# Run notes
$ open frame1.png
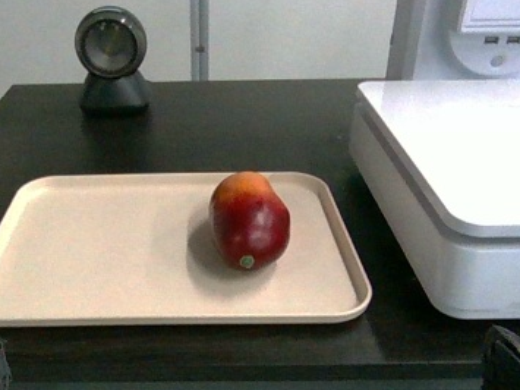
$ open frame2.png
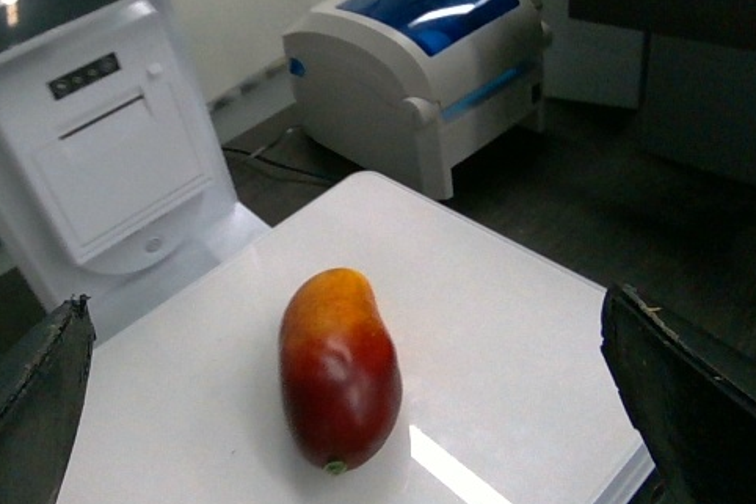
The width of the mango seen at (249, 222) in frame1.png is 6.1 centimetres.
